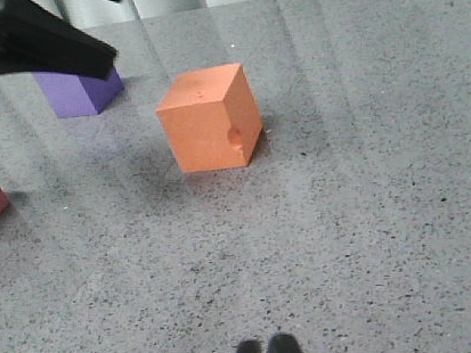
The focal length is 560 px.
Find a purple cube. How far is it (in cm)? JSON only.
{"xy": [74, 95], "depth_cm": 61.3}
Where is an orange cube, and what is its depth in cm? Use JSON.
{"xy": [208, 114], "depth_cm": 42.9}
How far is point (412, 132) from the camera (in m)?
0.423
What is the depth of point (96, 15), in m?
0.872
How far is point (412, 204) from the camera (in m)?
0.364
